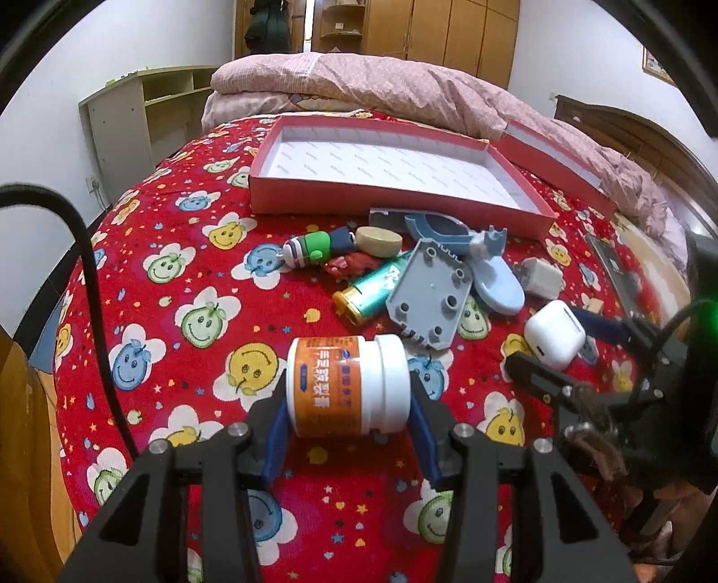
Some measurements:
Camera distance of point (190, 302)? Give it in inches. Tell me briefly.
Point (190, 302) appears at a camera distance of 5.8 in.

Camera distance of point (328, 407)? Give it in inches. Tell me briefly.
Point (328, 407) appears at a camera distance of 3.5 in.

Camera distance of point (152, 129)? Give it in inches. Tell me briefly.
Point (152, 129) appears at a camera distance of 41.2 in.

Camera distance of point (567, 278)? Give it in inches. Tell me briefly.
Point (567, 278) appears at a camera distance of 8.0 in.

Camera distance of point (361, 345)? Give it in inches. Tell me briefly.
Point (361, 345) appears at a camera distance of 4.0 in.

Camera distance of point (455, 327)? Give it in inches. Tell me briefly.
Point (455, 327) appears at a camera distance of 5.9 in.

